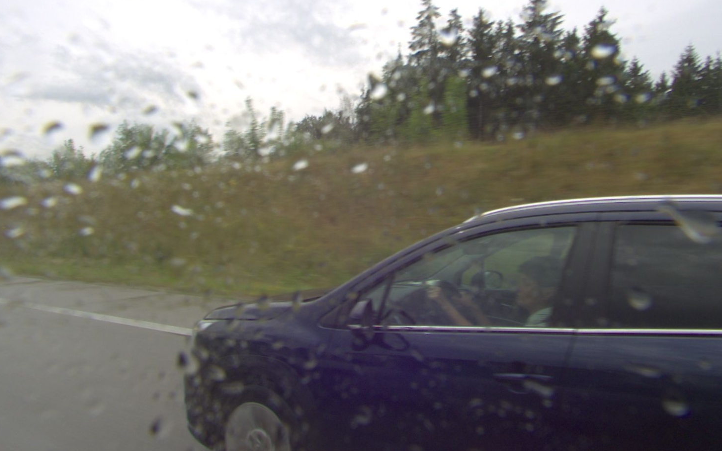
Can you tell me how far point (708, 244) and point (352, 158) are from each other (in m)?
18.5

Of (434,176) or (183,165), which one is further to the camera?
(183,165)

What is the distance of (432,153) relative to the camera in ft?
59.3

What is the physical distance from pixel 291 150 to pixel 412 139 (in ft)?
23.3

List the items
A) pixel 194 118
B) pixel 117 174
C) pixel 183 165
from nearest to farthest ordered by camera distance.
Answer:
pixel 183 165
pixel 117 174
pixel 194 118

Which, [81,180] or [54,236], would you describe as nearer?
[54,236]

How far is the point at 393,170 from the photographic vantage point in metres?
17.8

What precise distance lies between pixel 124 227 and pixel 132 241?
6.40 ft

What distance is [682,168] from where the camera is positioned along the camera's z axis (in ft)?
41.3

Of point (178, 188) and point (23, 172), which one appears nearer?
point (178, 188)

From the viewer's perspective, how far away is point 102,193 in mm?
27633

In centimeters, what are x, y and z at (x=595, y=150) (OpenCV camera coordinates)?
(702, -217, 1452)

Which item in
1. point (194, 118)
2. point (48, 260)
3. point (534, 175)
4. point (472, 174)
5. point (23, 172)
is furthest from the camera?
point (23, 172)

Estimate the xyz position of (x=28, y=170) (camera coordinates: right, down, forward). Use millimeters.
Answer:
(-28688, -4545, 41662)

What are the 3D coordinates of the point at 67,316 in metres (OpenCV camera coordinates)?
(-4.87, 1.45, 8.04)

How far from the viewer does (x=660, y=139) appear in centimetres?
1392

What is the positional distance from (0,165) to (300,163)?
124 ft

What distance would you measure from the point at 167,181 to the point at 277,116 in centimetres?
717

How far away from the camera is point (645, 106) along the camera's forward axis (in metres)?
53.7

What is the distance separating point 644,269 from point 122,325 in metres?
7.48

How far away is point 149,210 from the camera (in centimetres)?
2302

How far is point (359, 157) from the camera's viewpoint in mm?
19867

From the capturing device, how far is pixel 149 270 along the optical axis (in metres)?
17.2
